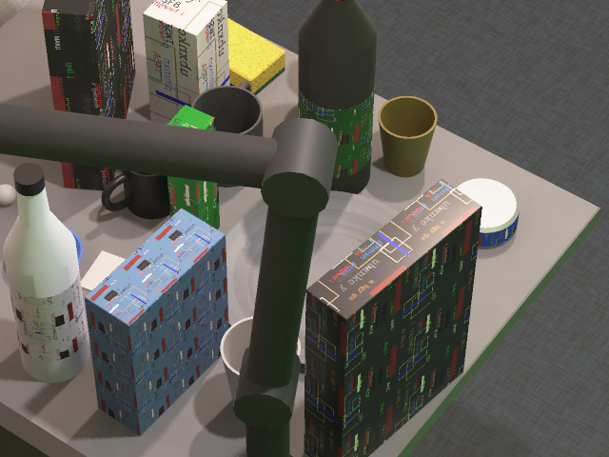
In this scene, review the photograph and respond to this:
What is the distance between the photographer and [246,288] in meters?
2.230

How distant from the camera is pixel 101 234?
2292 millimetres

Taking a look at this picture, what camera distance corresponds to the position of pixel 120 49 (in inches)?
91.57

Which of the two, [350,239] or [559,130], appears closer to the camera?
[350,239]

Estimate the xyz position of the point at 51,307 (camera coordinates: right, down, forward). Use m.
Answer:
(-0.266, 0.083, 2.052)

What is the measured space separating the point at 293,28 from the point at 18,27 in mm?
1101

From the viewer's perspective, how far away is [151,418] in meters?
2.108

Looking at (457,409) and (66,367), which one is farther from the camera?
(457,409)

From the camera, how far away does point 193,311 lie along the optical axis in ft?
6.775

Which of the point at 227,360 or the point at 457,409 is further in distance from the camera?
the point at 457,409

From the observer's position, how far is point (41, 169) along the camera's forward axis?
1952 mm

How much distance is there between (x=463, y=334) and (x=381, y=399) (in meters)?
0.135

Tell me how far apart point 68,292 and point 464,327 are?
424 millimetres

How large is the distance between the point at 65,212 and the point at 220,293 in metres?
0.303

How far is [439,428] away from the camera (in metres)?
2.985

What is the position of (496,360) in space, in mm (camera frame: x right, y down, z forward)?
(302, 207, 3070)

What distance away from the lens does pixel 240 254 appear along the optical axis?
225.7 centimetres
